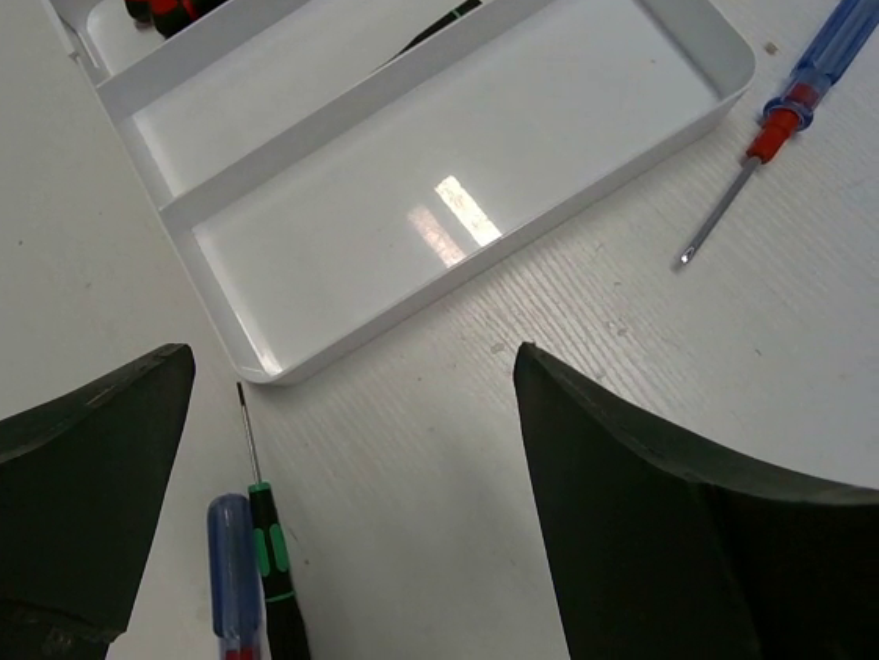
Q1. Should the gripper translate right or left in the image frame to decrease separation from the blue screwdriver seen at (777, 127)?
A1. Right

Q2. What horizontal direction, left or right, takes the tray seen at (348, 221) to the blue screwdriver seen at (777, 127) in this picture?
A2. Right

